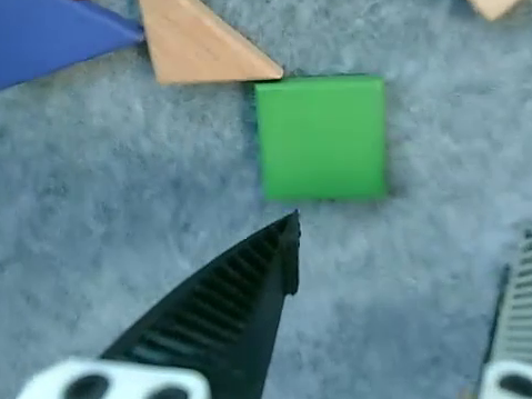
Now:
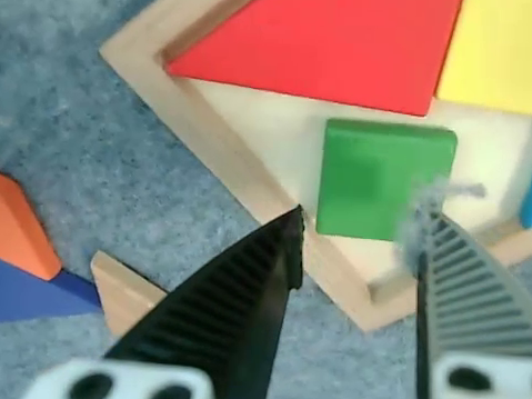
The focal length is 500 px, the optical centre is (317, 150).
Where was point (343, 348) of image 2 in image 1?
[463, 84]
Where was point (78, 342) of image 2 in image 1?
[123, 129]
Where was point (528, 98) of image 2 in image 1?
out of view
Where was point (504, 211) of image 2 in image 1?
out of view
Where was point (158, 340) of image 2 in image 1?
on the gripper
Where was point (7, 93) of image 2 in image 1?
out of view
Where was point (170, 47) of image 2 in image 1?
out of view
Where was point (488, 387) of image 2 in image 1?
on the gripper
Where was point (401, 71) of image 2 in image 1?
out of view
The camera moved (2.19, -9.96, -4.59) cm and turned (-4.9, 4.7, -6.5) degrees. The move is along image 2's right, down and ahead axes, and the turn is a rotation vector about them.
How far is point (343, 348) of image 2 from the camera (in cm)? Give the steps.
In image 1: (463, 84)
Lens distortion: small
Corrected for the turn = (463, 84) rotated by (4.9, -4.7, 6.5) degrees = (430, 56)
Disparity in y = 56 - 348 = -292 px
Pixels from centre = 56 - 150 = -94 px
Depth = (focal length * move down - pixels from centre * move ahead) / disparity = (500 * (-9.96) - (-94) * (-4.59)) / (-292) = (-4980 - 431.46) / (-292) = -5411.46 / (-292) = 18.5 cm
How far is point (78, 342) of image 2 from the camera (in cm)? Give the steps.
In image 1: (123, 129)
Lens distortion: small
Corrected for the turn = (123, 129) rotated by (4.9, -4.7, 6.5) degrees = (78, 59)
Disparity in y = 59 - 342 = -283 px
Pixels from centre = 59 - 150 = -91 px
Depth = (focal length * move down - pixels from centre * move ahead) / disparity = (500 * (-9.96) - (-91) * (-4.59)) / (-283) = (-4980 - 417.69) / (-283) = -5397.69 / (-283) = 19.1 cm
